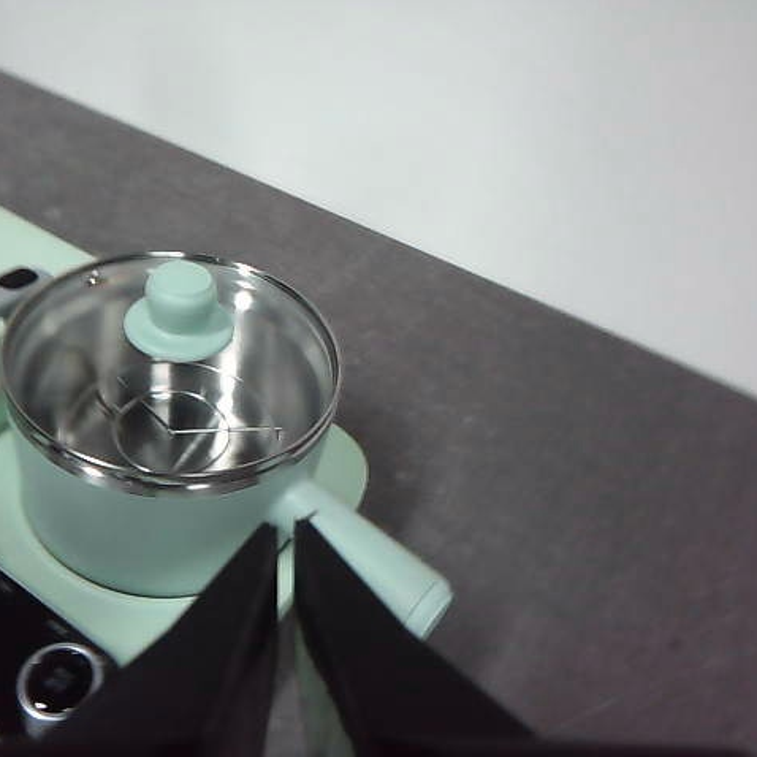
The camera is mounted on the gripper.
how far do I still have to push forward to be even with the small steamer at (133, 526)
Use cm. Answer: 15.3
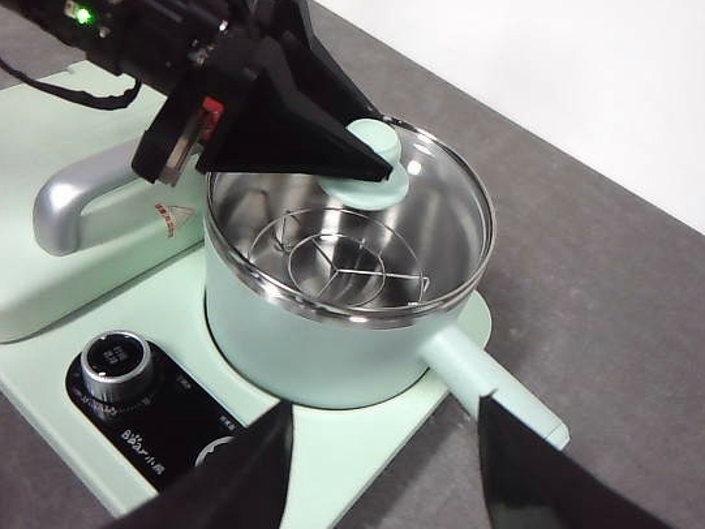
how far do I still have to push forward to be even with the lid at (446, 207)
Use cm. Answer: 23.0
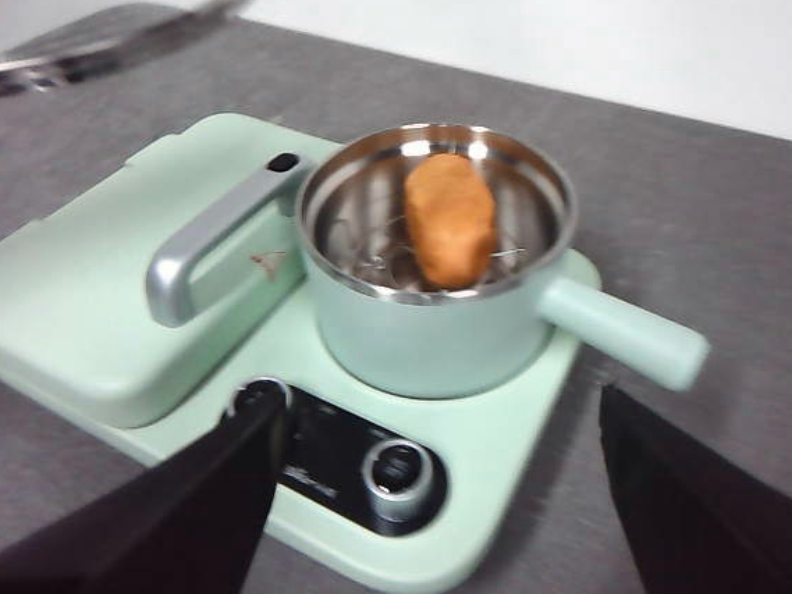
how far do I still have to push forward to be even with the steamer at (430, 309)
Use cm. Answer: 16.8
